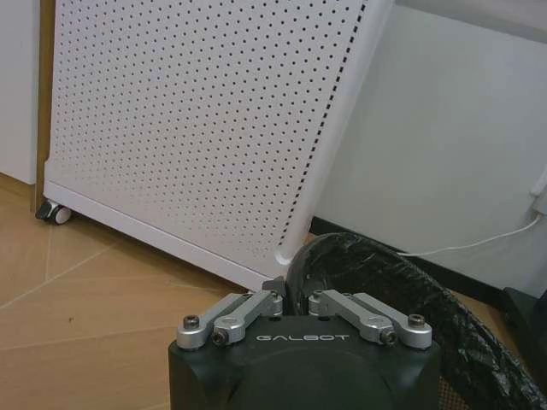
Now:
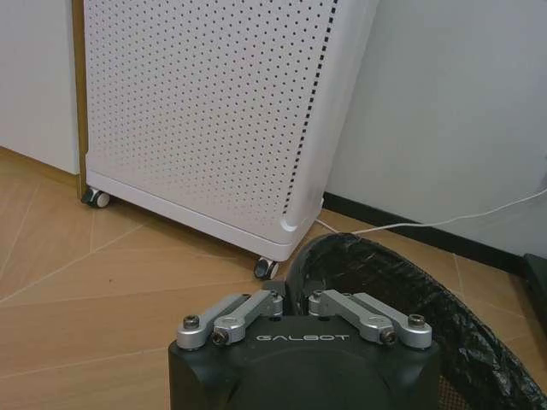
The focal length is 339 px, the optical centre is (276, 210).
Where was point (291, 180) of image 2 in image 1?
[292, 207]
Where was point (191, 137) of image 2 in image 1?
[178, 153]
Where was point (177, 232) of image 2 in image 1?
[150, 257]
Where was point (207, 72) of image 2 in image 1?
[203, 81]
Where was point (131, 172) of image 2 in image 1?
[100, 186]
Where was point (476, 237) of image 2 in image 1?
[459, 268]
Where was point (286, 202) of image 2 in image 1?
[283, 233]
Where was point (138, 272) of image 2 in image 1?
[104, 308]
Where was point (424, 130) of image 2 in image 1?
[414, 158]
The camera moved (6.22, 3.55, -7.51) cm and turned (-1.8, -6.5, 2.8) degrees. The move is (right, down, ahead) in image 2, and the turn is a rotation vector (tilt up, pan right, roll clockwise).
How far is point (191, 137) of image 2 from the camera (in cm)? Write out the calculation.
Match in image 1: (178, 153)
Lens distortion: small
With the camera's turn undone = (178, 153) rotated by (1.8, 6.5, -2.8) degrees = (215, 147)
Parallax in x = 215 − 191 = 24 px
Pixels from centre = 215 − 276 = -61 px
Depth = (focal length × move right − pixels from centre × move ahead) ÷ parallax = (339 × 6.22 − (-61) × (-7.51)) ÷ 24 = (2108.58 − 458.11) ÷ 24 = 1650.47 ÷ 24 = 68.8 cm
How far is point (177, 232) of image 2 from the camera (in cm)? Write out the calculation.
Match in image 1: (150, 257)
Lens distortion: small
With the camera's turn undone = (150, 257) rotated by (1.8, 6.5, -2.8) degrees = (195, 250)
Parallax in x = 195 − 177 = 18 px
Pixels from centre = 195 − 276 = -81 px
Depth = (focal length × move right − pixels from centre × move ahead) ÷ parallax = (339 × 6.22 − (-81) × (-7.51)) ÷ 18 = (2108.58 − 608.31) ÷ 18 = 1500.27 ÷ 18 = 83.3 cm
